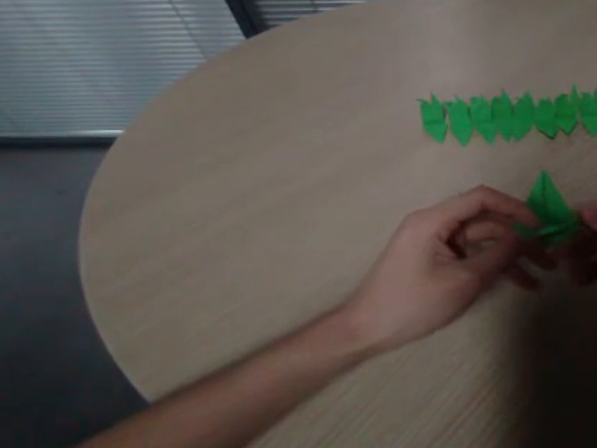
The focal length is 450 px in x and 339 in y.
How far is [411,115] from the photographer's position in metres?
0.467

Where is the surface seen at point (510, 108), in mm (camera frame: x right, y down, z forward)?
(203, -145, 414)

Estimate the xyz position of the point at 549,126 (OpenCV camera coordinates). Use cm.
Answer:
(23.8, -11.5, 39.6)

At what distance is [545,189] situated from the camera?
0.249m

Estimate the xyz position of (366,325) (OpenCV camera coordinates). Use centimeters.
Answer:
(3.7, 6.9, 27.0)

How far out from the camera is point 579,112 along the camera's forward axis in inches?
15.21

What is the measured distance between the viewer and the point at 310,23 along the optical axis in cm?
69.8

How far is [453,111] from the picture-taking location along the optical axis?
0.432 meters

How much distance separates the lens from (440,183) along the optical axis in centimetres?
40.5

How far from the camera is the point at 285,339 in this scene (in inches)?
11.89

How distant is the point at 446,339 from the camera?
316mm

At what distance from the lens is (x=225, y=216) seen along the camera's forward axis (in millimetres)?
444
